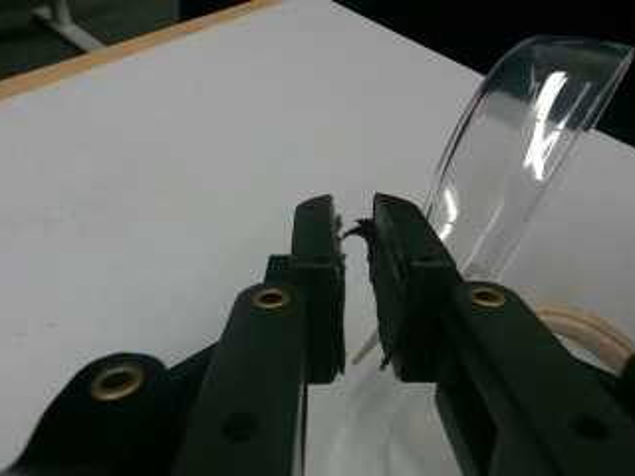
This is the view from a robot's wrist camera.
Tell me the distance from the viewpoint to the surface at <143, 336>. [centimetres] Roughly is fine.
Approximately 22 cm

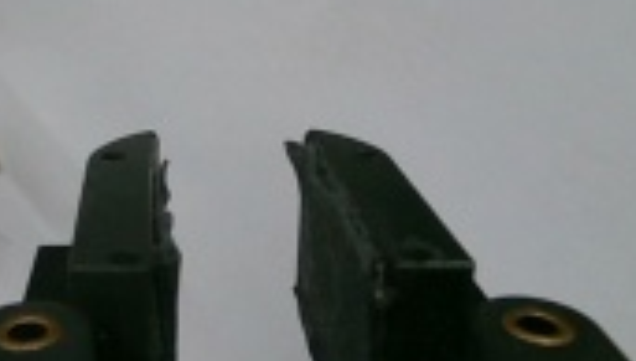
Tell me the distance from the viewpoint to the surface at <496, 176>. [centimetres] Roughly is fine.
Approximately 28 cm

